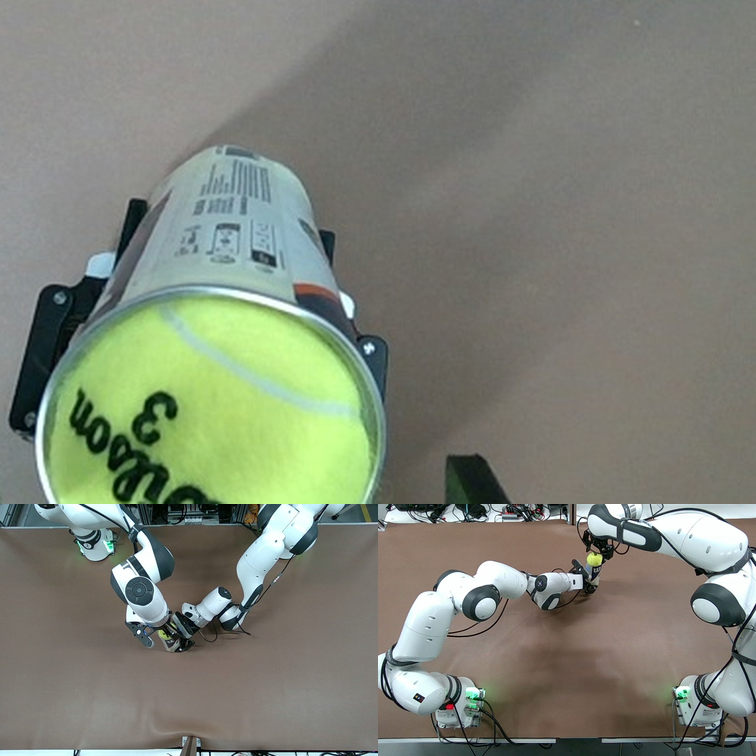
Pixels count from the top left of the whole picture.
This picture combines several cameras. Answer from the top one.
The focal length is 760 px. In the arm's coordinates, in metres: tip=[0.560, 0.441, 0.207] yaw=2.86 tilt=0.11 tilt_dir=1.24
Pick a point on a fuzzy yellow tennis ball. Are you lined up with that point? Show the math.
Fuzzy yellow tennis ball: pixel (212, 458)
Spot straight below the gripper: (224, 471)
Error right in the picture ~ -0.002 m
Error up in the picture ~ 0.010 m
Picture right, in the arm's axes = (cos(yaw), sin(yaw)) = (cos(2.86), sin(2.86)) = (-0.961, 0.278)
Picture up, in the arm's axes = (-sin(yaw), cos(yaw)) = (-0.278, -0.961)
Move = error right * picture right + error up * picture up = -0.002 * (-0.961, 0.278) + 0.010 * (-0.278, -0.961) = (-0.001, -0.010) m
Goal = tip + move = (0.560, 0.441) + (-0.001, -0.010) = (0.559, 0.431) m
Distance to move = sqrt((-0.001)**2 + (-0.010)**2) = 0.010 m
Lined up (within 0.02 m)? 0.010 < 0.02, so yes
